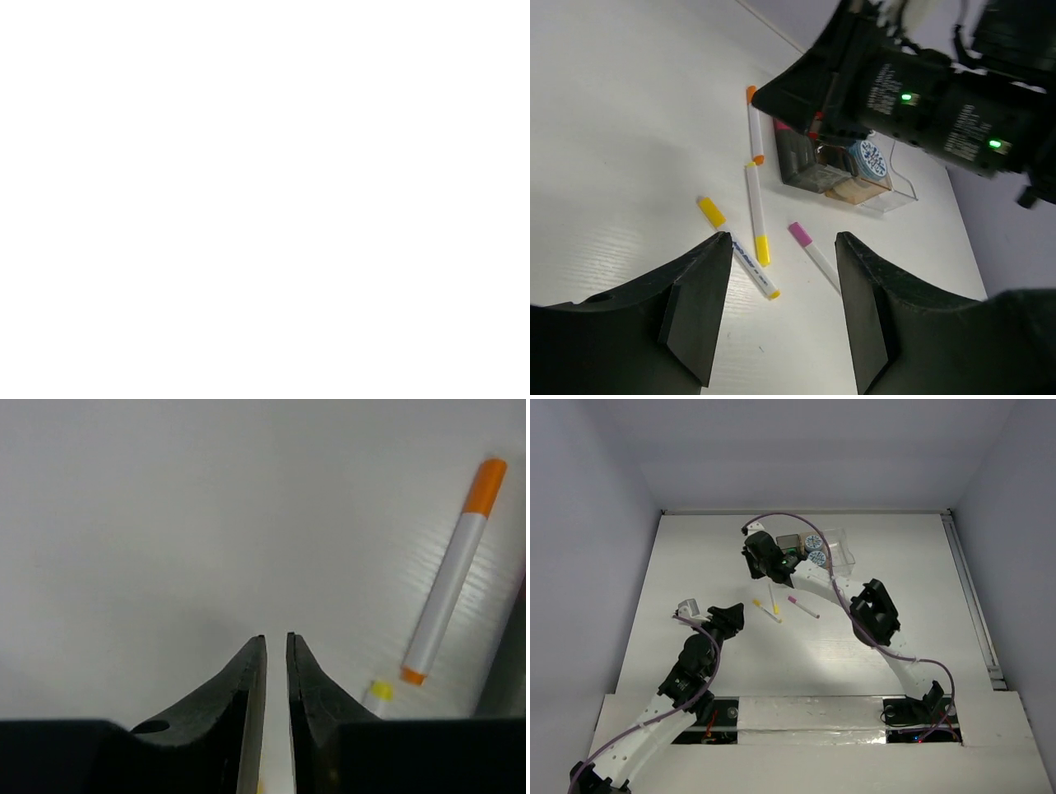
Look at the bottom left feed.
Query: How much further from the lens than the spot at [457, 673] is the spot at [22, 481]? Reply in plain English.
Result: Along the depth axis, the spot at [22, 481] lies beyond the spot at [457, 673] by 0.048m.
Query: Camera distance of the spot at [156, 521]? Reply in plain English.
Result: The estimated depth of the spot at [156, 521] from the camera is 0.252m.
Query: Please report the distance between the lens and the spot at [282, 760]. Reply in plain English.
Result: Measured from the camera, the spot at [282, 760] is 0.235m away.
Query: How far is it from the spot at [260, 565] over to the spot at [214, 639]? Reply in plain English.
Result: The estimated distance from the spot at [214, 639] to the spot at [260, 565] is 0.049m.
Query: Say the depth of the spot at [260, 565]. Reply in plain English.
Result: The distance from the camera to the spot at [260, 565] is 0.241m.
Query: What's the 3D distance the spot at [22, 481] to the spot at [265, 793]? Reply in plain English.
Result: The distance of the spot at [22, 481] from the spot at [265, 793] is about 0.234m.
